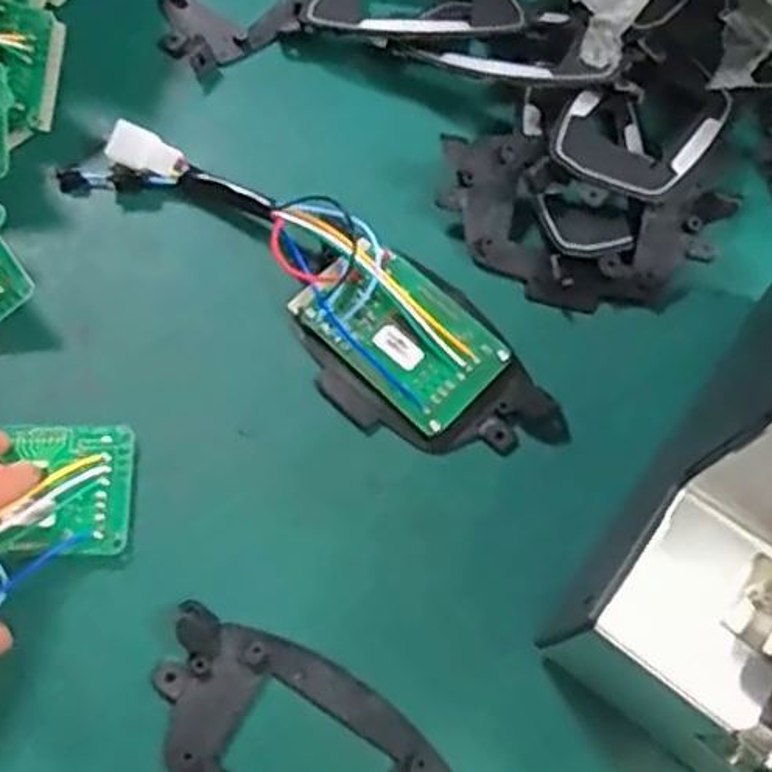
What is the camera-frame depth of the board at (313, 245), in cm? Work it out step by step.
Edges: (108, 131), (487, 393)
True size across the view ≈ 19.0 cm
Apparent size = √((487 − 108)² + (393 − 131)²) = 461 px
Focal length ≈ 930 px
Depth = focal length × true size / apparent size = 930 × 19.0 / 461 = 38.3 cm
